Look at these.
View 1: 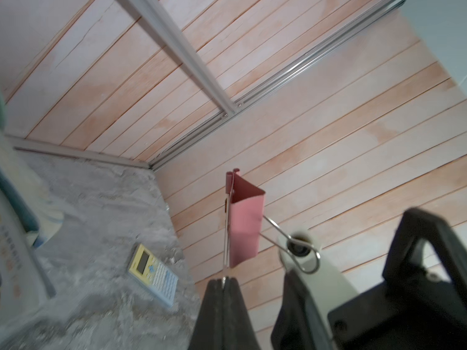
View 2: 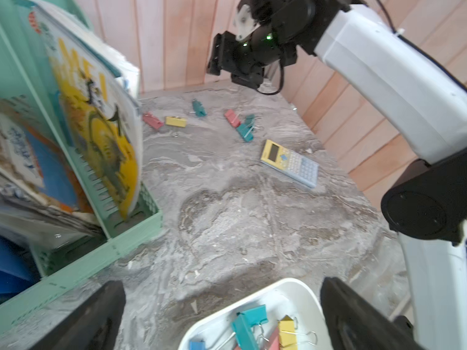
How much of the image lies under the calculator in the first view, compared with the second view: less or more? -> Less
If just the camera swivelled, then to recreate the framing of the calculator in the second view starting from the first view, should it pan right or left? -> Left
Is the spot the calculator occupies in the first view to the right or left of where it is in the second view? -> Left
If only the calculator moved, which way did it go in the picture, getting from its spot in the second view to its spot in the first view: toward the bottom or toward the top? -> Toward the bottom
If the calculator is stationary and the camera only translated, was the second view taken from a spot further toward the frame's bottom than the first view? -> Yes
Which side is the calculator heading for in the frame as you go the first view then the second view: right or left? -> Right
